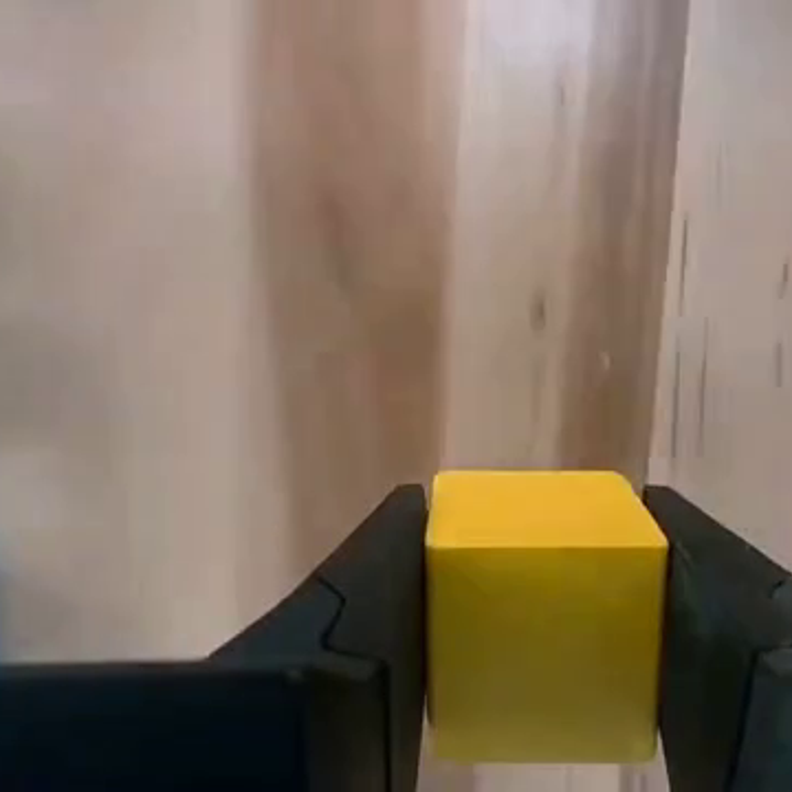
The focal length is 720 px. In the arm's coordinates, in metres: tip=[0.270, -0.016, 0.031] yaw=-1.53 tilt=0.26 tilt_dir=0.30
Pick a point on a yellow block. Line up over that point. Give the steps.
Yellow block: pixel (546, 606)
Going straight down, the gripper lands at: (525, 526)
Gap right in the picture ≈ 0.002 m
Gap up in the picture ≈ -0.001 m
Picture right, in the arm's axes = (cos(yaw), sin(yaw)) = (cos(-1.53), sin(-1.53)) = (0.041, -0.999)
Picture up, in the arm's axes = (-sin(yaw), cos(yaw)) = (0.999, 0.041)
Move = gap right * picture right + gap up * picture up = 0.002 * (0.041, -0.999) + (-0.001) * (0.999, 0.041) = (-0.001, -0.002) m
Goal = tip + move = (0.270, -0.016) + (-0.001, -0.002) = (0.269, -0.018) m
Length of the move = sqrt((-0.001)^2 + (-0.002)^2) = 0.002 m
Already lined up (within 0.02 m)? 0.002 < 0.02, so yes
